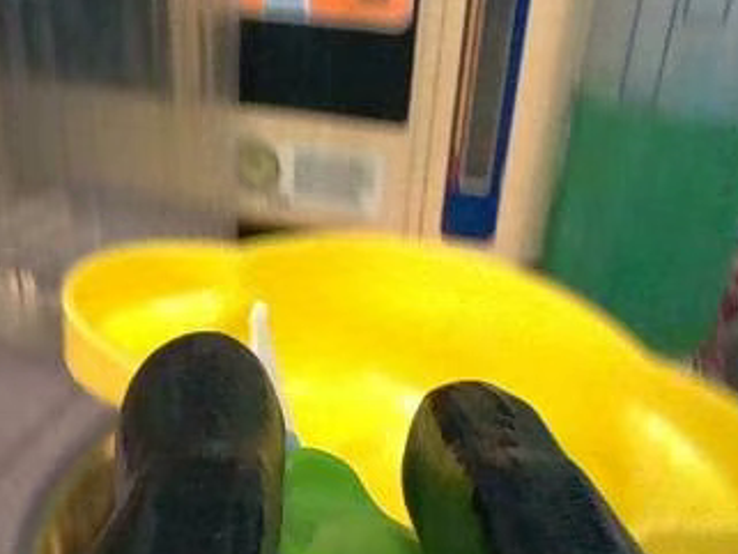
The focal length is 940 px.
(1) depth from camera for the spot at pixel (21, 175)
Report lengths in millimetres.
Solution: Approximately 271 mm
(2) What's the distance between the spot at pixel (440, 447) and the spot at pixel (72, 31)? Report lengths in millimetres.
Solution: Approximately 209 mm
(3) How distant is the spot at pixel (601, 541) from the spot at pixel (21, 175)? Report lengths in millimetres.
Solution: Approximately 241 mm
